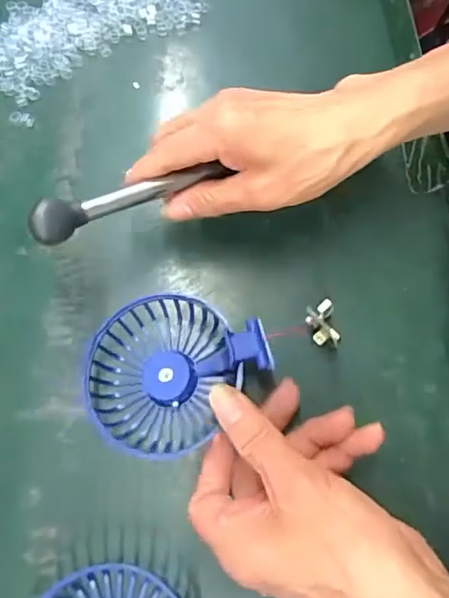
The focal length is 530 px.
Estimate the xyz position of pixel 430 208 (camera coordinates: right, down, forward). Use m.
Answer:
(0.146, -0.069, 0.368)

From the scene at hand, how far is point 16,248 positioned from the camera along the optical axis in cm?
36.2

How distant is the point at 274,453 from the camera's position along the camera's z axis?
0.275m

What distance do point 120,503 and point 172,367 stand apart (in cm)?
8.2

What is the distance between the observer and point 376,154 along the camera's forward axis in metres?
0.280

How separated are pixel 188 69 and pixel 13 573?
0.344 metres

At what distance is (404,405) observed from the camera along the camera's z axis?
1.130 feet

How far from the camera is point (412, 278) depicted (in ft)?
1.151

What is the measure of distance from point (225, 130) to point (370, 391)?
18.9 centimetres

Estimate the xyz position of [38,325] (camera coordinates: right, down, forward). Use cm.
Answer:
(-11.8, 1.1, 35.1)

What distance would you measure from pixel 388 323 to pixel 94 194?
22.2cm

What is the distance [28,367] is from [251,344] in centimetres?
14.1

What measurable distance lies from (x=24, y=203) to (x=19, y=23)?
15.2 centimetres

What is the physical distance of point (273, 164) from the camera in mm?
268

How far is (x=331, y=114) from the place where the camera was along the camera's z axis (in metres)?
0.270

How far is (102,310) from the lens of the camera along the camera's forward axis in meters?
0.353

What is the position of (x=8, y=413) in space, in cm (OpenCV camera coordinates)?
(-12.8, 6.1, 33.7)

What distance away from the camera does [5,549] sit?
32.5 centimetres
